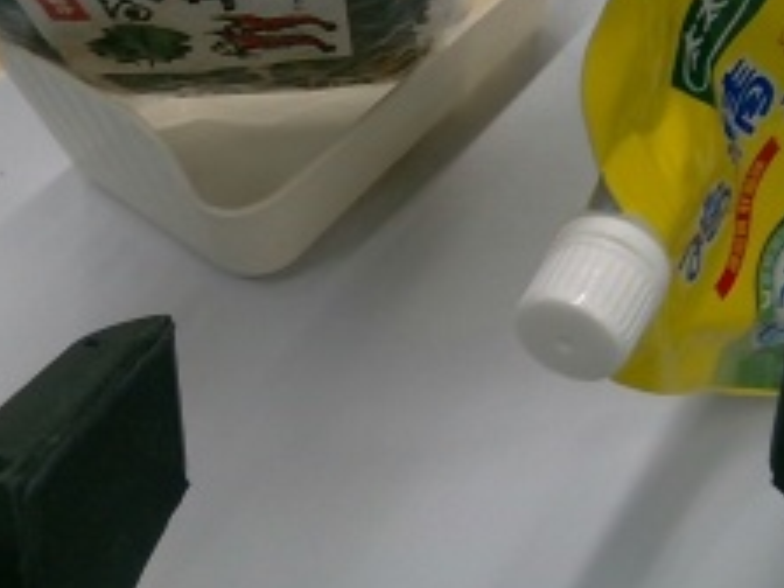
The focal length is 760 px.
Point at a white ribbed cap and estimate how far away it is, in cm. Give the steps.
Position in the image: (589, 302)
Edge pixels: (554, 365), (634, 225)
Size in pixels = √((634 - 554)² + (365 - 225)²) = 161 px
Physical size ≈ 2.7 cm
Depth = focal length · physical size / size in pixels = 760 · 2.7 / 161 = 12.7 cm
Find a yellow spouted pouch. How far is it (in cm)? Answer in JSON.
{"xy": [775, 89], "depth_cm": 16.4}
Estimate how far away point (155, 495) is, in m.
0.09
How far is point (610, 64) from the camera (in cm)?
13.1
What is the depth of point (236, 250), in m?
0.28
